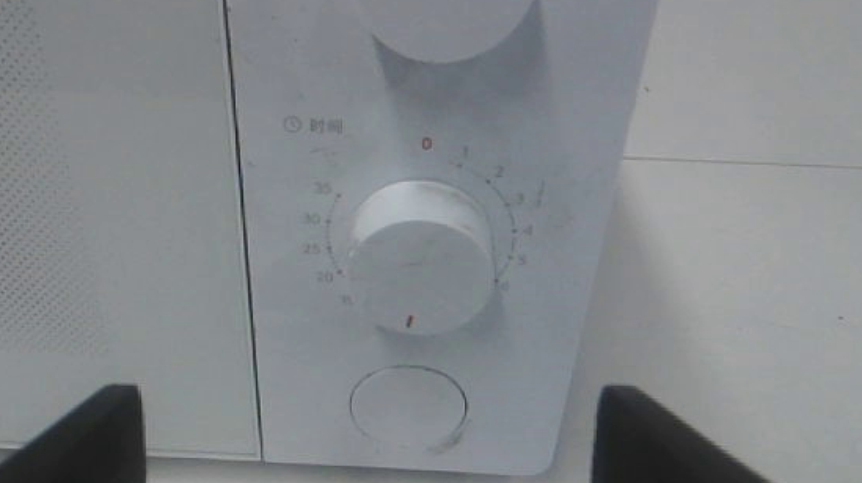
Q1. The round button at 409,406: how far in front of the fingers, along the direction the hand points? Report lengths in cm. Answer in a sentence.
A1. For the fingertips to be even with the round button at 409,406, the arm must advance 10.3 centimeters.

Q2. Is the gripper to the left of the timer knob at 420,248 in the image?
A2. Yes

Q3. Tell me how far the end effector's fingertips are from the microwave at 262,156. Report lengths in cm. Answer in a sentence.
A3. From the end effector fingertips to the microwave at 262,156 it is 9.3 centimeters.

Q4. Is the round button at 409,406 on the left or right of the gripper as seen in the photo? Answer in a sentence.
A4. Measured against the claw, the round button at 409,406 lies right.

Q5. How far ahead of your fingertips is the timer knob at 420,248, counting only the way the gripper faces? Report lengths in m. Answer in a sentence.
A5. In the pointing direction, the distance still to close between the jaws and the timer knob at 420,248 is 0.070 meters.

